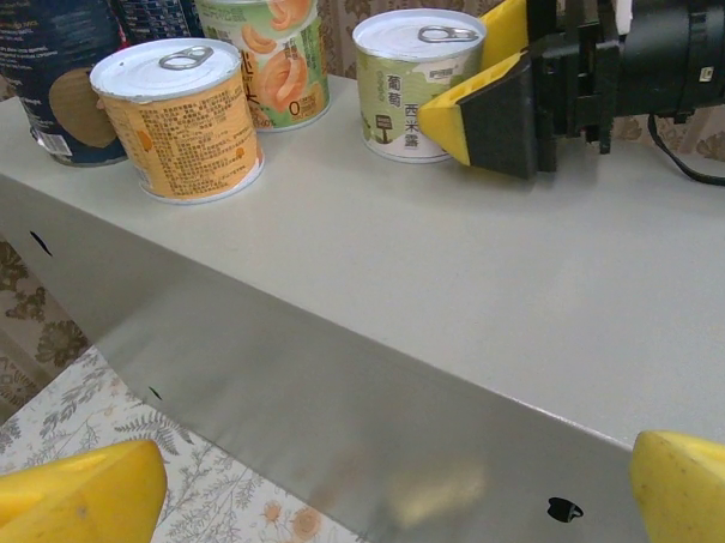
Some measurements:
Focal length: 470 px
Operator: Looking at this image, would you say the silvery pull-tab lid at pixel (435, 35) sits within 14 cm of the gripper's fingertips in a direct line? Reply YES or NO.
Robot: NO
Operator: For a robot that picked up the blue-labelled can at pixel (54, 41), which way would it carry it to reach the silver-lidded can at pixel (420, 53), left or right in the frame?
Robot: right
